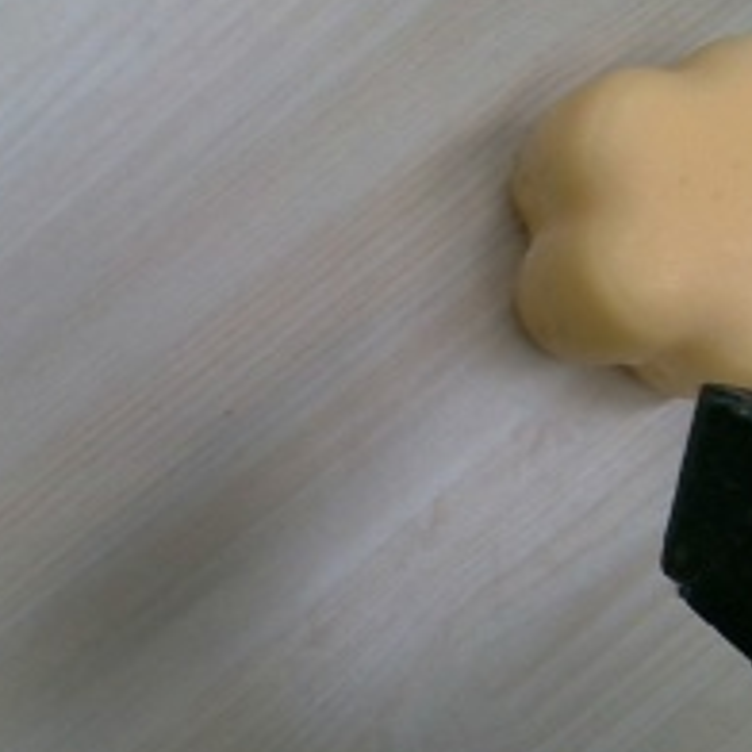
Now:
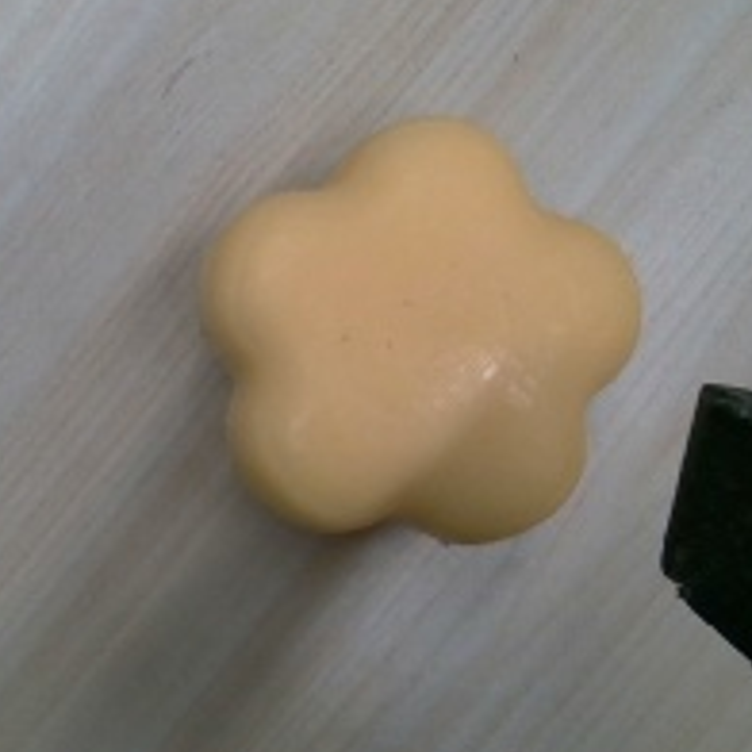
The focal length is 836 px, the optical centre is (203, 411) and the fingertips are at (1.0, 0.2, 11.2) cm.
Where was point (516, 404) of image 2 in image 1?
out of view
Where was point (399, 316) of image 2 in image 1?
[728, 174]
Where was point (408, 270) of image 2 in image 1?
[739, 141]
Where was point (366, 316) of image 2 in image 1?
[702, 168]
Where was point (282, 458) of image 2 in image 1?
[608, 267]
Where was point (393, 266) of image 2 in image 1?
[727, 135]
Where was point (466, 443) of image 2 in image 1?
out of view
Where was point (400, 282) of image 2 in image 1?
[732, 148]
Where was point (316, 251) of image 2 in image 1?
[667, 111]
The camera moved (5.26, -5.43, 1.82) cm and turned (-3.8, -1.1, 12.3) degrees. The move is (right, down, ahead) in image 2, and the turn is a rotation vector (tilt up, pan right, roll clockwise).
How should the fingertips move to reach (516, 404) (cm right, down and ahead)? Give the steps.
Match in image 1: out of view, so can't triangulate
Estimated depth ≈ 11.7 cm
Right of the camera = (x - centre x) × depth / focal length = (516 - 203) × 11.7 / 836 = 4.4 cm
Down from the camera = (y - centre y) × depth / focal length = (404 - 411) × 11.7 / 836 = -0.1 cm
From the fingertips = (right, down, depth) - fingertips = (4.4, -0.1, 11.7) - (1.0, 0.2, 11.2) = (3.4, -0.3, 0.5) cm
Between the fingers? maybe
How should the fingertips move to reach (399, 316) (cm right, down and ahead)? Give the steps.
Match in image 1: (728, 174)
Lens distortion: small
Without the rotation = (728, 174) rotated by (3.8, 1.1, -12.3) degrees = (693, -3)
Shift in y = -3 - 316 = -319 px
Pixels from centre = -3 - 411 = -414 px
Depth = (focal length × move down - pixels from centre × move ahead) / shift = (836 × (-5.43) - (-414) × 1.82) / (-319) = (-4539.48 - (-753.48)) / (-319) = -3786 / (-319) = 11.9 cm
Right of the camera = (x - centre x) × depth / focal length = (399 - 203) × 11.9 / 836 = 2.8 cm
Down from the camera = (y - centre y) × depth / focal length = (316 - 411) × 11.9 / 836 = -1.4 cm
From the fingertips = (right, down, depth) - fingertips = (2.8, -1.4, 11.9) - (1.0, 0.2, 11.2) = (1.8, -1.6, 0.7) cm
Between the fingers? maybe
